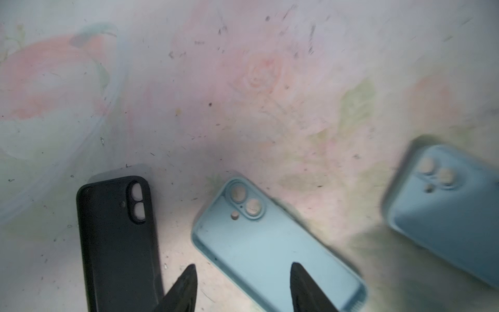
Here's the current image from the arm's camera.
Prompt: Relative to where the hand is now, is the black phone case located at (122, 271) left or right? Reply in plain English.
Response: The side of the gripper that the black phone case located at (122, 271) is on is the left.

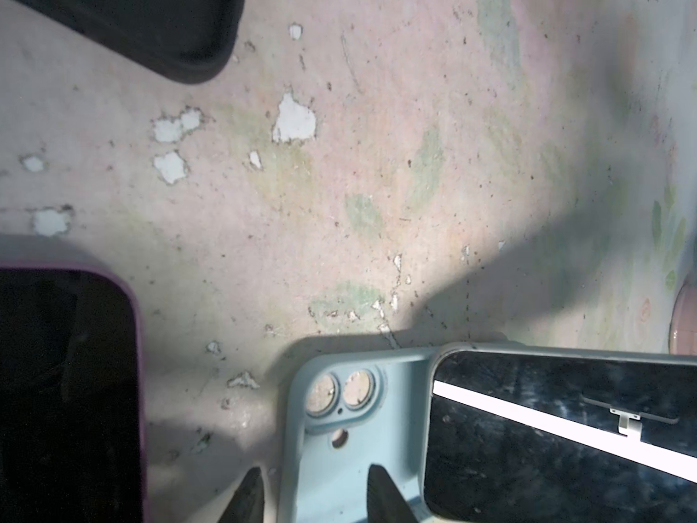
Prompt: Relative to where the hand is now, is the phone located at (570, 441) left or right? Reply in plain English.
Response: The side of the gripper that the phone located at (570, 441) is on is the right.

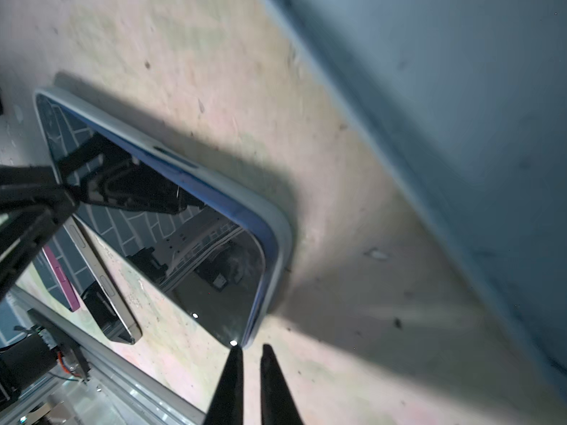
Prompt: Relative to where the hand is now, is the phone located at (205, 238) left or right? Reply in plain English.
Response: The side of the gripper that the phone located at (205, 238) is on is the left.

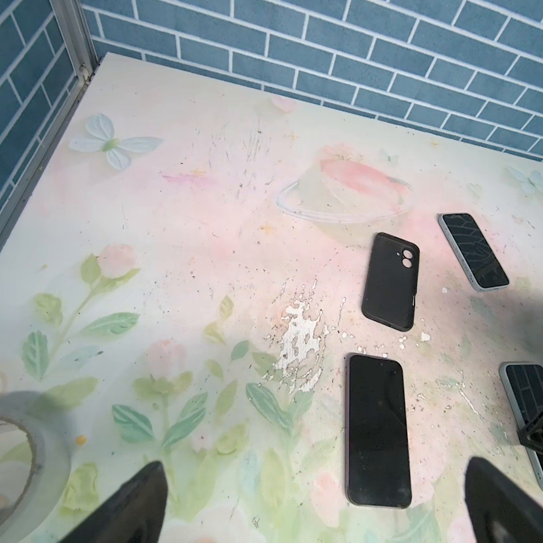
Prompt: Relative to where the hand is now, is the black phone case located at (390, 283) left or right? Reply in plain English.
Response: The side of the gripper that the black phone case located at (390, 283) is on is the right.

